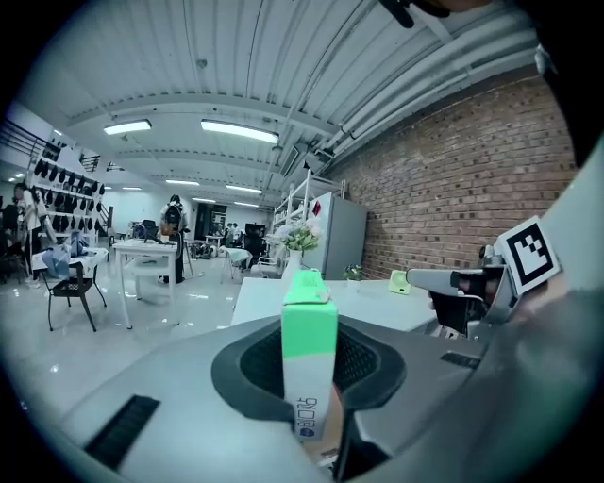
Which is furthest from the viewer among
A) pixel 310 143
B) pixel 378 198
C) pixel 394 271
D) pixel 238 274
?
pixel 238 274

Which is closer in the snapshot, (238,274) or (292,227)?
(292,227)

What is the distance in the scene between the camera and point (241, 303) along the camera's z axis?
0.481 metres

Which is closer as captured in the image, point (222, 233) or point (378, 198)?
point (378, 198)

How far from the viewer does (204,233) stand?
4.439 meters

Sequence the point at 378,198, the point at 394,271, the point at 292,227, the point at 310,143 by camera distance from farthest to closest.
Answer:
the point at 310,143
the point at 378,198
the point at 394,271
the point at 292,227

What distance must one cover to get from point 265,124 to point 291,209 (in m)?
1.625

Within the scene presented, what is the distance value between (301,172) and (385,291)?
2875 mm

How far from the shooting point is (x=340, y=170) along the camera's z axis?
2.296m

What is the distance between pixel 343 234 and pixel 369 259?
0.466 metres

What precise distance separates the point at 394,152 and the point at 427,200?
71.7 cm

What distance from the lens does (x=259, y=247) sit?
4.107 metres

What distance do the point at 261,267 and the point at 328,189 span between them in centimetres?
168.3

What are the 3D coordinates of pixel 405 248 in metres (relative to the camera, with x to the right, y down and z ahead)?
(0.958, 0.063, 1.177)

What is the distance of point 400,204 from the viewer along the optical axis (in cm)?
124.9

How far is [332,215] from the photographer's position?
142.3 centimetres

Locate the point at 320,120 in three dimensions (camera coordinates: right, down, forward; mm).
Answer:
(261, -1888, 1804)

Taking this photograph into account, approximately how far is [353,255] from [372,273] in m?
0.304

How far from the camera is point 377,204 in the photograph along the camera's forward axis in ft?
5.057

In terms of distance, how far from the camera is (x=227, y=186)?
4.110m

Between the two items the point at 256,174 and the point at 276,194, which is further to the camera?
the point at 276,194

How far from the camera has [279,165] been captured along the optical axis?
3.443m

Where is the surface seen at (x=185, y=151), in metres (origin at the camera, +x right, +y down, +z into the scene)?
(-3.031, -2.332, 2.662)
